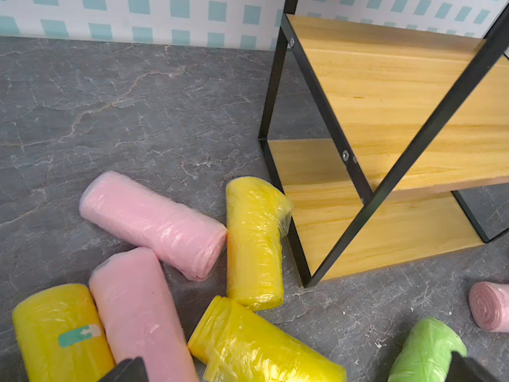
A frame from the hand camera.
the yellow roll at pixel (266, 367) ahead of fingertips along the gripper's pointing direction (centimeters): 10.6
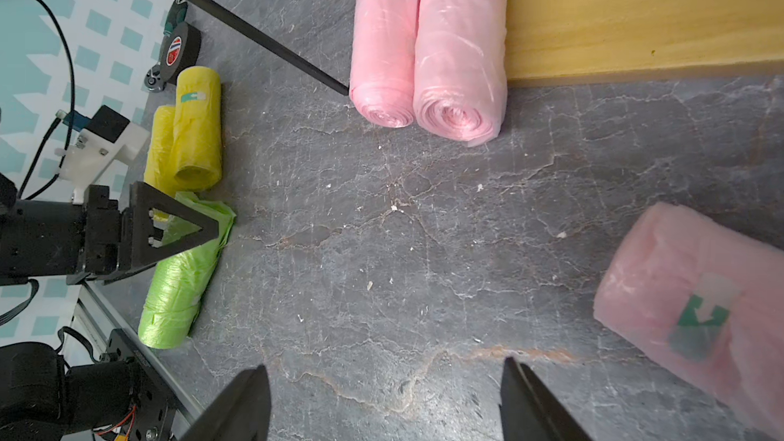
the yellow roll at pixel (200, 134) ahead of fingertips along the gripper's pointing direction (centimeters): 32.4
